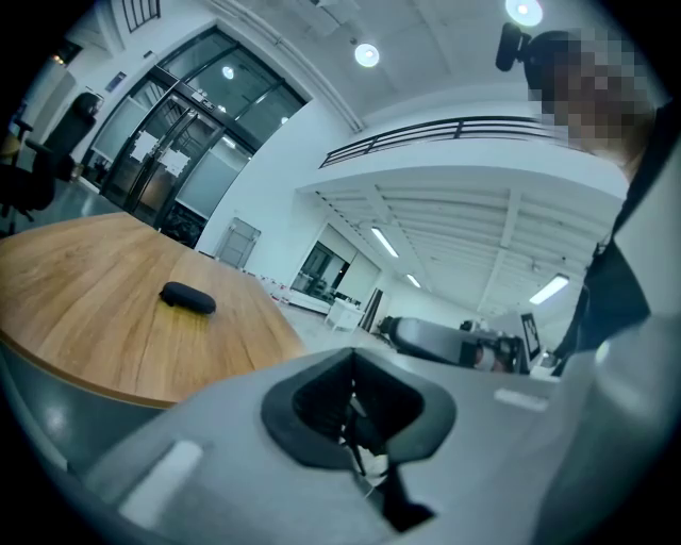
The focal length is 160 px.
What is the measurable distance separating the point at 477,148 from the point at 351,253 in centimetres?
439.0

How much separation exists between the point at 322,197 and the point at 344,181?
1.535m

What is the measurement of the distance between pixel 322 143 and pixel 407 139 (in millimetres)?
2196

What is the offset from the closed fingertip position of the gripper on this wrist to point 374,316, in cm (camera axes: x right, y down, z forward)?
(96.5, 165.5, 554.1)

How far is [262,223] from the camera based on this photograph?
294.9 centimetres

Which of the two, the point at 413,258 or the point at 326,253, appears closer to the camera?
the point at 413,258

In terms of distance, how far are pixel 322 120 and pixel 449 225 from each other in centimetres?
360.2

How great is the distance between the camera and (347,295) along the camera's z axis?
552.2 cm

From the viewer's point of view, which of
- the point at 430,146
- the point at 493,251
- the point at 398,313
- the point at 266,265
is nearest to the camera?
the point at 430,146

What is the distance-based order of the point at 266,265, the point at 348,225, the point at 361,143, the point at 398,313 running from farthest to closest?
1. the point at 398,313
2. the point at 348,225
3. the point at 266,265
4. the point at 361,143

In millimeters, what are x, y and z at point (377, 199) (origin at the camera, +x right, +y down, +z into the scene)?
(461, -1081, 2330)

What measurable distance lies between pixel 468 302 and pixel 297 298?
4.926 metres

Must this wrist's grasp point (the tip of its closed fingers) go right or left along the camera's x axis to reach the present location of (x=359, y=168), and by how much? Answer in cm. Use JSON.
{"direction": "right", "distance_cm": 14.6}

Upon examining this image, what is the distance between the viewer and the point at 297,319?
3.522 metres

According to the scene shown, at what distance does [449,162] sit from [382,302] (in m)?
5.274

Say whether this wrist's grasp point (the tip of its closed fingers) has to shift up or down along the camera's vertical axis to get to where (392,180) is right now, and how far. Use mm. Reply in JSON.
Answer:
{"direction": "up", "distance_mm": 1074}

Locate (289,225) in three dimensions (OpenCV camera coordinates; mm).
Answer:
(-1249, -976, 3322)

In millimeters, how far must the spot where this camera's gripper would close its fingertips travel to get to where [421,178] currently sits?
1798

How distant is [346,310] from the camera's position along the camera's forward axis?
4098 mm

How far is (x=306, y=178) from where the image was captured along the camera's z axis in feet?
9.886

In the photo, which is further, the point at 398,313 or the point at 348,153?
the point at 398,313

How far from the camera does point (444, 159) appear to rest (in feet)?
3.741

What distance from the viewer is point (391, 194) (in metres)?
2.200

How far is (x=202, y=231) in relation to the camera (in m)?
2.323

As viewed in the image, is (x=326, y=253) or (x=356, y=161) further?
(x=326, y=253)

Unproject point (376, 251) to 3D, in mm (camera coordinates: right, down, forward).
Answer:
(938, -585, 5123)

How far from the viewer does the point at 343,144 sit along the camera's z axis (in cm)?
339.2
